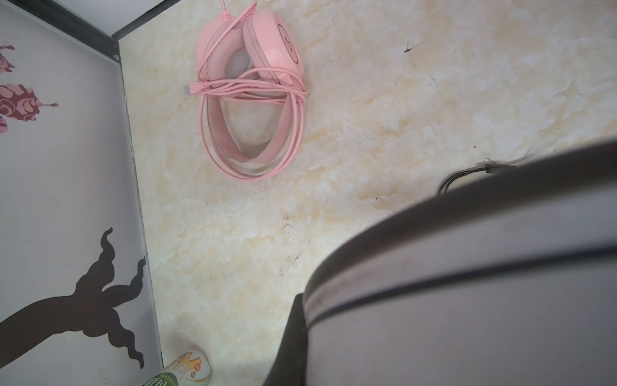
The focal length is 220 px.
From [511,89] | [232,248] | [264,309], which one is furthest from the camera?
[232,248]

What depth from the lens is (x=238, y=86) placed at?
299 millimetres

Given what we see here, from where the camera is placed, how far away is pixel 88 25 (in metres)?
0.461

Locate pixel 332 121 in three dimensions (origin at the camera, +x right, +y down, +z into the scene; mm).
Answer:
(33, -90, 336)

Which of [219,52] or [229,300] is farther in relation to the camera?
[229,300]

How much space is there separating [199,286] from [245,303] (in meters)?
0.091

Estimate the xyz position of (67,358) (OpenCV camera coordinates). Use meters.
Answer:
(-0.372, 0.249, 0.329)

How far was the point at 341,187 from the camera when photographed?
1.063 feet

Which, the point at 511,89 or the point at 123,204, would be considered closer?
the point at 511,89

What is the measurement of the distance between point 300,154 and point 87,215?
1.360 ft

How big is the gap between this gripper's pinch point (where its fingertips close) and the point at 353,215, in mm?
231

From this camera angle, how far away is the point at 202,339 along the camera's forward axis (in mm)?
364

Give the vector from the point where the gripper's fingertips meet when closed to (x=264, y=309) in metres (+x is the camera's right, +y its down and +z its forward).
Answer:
(-0.074, 0.135, 0.246)

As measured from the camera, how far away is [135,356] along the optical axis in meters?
0.406

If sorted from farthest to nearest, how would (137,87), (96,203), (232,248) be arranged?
(137,87) > (96,203) > (232,248)

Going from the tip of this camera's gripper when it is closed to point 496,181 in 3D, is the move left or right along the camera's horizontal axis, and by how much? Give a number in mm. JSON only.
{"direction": "right", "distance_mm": 42}

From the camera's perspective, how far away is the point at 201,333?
36.6 cm

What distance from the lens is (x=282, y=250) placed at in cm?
34.0

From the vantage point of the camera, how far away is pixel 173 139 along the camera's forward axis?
41.5 centimetres

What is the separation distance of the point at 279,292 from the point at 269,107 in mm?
282

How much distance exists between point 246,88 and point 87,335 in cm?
45.9

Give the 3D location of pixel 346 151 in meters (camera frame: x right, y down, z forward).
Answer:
(0.053, -0.045, 0.326)

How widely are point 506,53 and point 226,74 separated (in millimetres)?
380

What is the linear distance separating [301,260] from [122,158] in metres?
0.460

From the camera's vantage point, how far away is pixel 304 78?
1.165 ft

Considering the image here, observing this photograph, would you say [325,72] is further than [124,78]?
No

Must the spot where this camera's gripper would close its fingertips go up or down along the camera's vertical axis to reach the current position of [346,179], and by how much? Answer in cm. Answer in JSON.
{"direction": "up", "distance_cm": 5.7}
